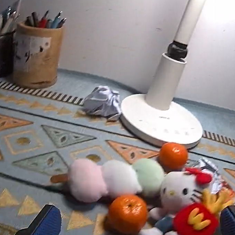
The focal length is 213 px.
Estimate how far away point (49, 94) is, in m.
0.36
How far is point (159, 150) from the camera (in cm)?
32.7
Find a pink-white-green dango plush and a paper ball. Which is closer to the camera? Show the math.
Pink-white-green dango plush: pixel (114, 180), depth ~ 22.1 cm
Paper ball: pixel (103, 101), depth ~ 32.3 cm
Compare the depths: 22.1 < 32.3
Closer: pink-white-green dango plush
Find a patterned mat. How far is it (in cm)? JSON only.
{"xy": [3, 159], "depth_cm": 22.2}
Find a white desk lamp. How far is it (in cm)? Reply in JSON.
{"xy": [162, 121], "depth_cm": 36.5}
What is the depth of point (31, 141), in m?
0.26
